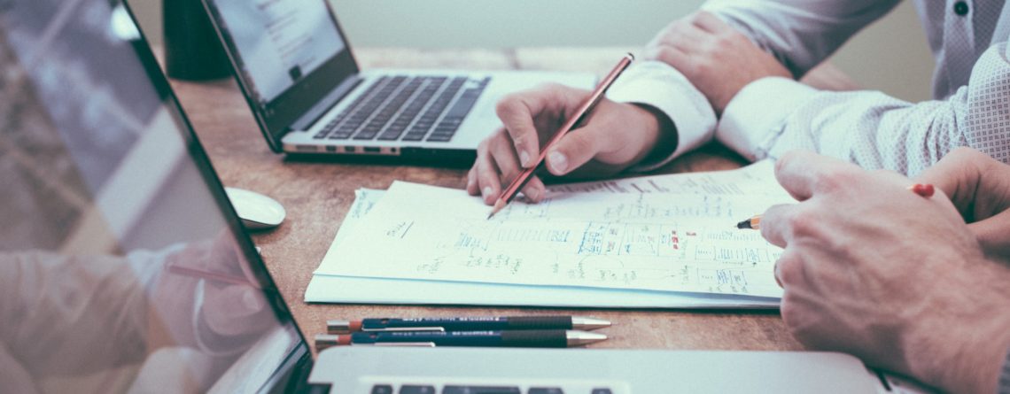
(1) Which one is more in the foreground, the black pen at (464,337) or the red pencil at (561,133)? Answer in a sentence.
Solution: Of the black pen at (464,337) and the red pencil at (561,133), the lower depth value goes to the black pen.
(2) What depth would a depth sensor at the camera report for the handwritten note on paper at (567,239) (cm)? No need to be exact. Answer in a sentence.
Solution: Relative to the camera, the handwritten note on paper at (567,239) sits at a depth of 48 centimeters.
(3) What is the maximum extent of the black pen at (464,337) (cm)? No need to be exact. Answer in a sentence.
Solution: The object referred to as the black pen at (464,337) is roughly 14 centimeters long.
